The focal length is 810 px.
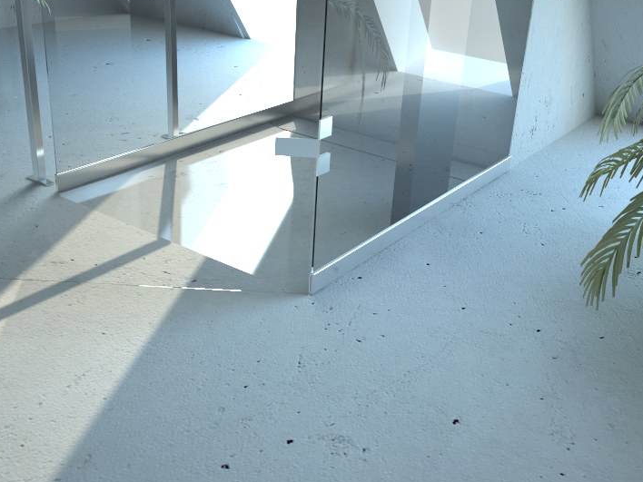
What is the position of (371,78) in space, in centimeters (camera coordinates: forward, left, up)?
(200, -13, 41)

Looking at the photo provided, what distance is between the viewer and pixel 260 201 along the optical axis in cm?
196

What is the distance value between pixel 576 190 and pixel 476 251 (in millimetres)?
701

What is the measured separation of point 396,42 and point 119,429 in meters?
1.15

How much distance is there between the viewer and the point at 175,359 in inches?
70.2

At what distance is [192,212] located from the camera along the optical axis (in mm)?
1976

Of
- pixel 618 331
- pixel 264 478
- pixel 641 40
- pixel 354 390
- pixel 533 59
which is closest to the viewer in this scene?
pixel 264 478

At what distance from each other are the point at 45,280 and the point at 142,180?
387 mm

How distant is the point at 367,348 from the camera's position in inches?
73.3

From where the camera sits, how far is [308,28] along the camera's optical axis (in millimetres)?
1776

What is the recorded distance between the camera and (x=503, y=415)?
1.66 metres

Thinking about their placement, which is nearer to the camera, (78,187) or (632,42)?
(78,187)

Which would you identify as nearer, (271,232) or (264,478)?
(264,478)

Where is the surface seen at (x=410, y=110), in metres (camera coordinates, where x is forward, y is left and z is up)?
(2.22, -0.24, 0.36)

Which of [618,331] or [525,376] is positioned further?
[618,331]

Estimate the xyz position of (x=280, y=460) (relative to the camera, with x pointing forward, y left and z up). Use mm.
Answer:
(1506, 77, -408)

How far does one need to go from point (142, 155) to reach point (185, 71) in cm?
23

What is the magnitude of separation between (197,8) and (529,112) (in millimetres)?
1624

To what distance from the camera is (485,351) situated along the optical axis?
187 centimetres

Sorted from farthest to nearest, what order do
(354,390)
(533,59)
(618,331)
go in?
(533,59) > (618,331) > (354,390)

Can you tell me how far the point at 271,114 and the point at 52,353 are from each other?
2.37ft

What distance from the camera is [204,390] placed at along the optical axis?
1.69 meters

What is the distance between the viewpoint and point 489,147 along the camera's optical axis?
2776 mm
